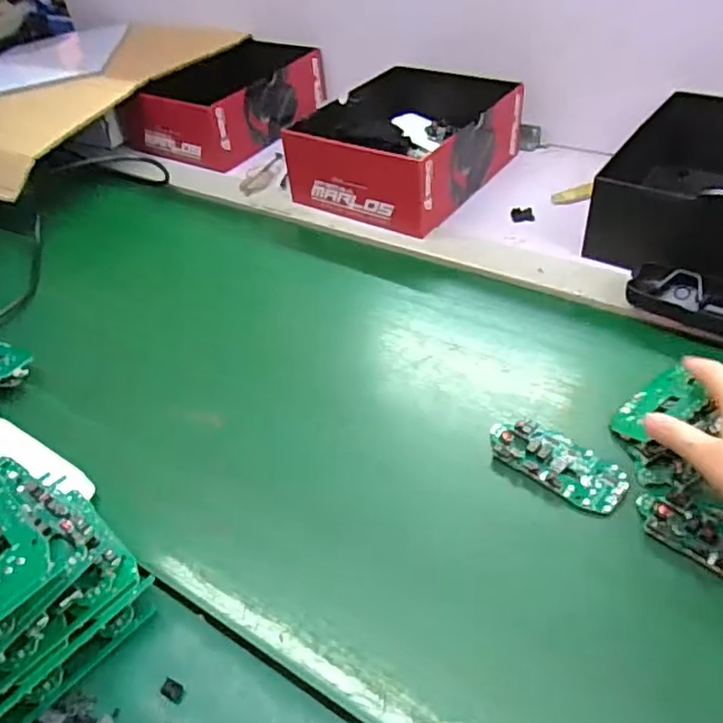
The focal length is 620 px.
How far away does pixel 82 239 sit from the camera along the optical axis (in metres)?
0.76

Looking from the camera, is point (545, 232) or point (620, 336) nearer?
point (620, 336)

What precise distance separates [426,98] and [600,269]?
1.288 feet

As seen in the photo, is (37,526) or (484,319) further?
(484,319)

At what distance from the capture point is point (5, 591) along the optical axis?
33.1 centimetres

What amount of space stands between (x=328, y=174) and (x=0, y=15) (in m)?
0.98

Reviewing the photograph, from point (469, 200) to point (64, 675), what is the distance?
0.60m

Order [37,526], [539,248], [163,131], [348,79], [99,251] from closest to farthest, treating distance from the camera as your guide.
[37,526] < [539,248] < [99,251] < [163,131] < [348,79]

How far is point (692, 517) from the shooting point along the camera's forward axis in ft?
1.31

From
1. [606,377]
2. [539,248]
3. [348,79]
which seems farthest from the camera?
[348,79]

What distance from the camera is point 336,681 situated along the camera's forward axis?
1.162 ft

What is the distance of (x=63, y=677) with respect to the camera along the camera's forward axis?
365 millimetres

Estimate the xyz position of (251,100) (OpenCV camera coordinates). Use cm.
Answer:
(-14.8, -35.0, 83.6)

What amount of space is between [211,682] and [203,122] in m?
0.67

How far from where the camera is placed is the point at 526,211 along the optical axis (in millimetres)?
687

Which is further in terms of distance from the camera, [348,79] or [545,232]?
[348,79]

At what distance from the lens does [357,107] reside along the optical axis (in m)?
0.79

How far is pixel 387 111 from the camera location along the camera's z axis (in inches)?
32.58

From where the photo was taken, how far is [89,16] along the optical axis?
119.9 cm

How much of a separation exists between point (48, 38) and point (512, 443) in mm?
1264

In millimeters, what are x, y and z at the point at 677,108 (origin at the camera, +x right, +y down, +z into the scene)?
(346, -277, 681)

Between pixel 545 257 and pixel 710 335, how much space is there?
0.565 feet

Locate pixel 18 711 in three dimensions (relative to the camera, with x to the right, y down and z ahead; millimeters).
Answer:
(-195, 199, 353)
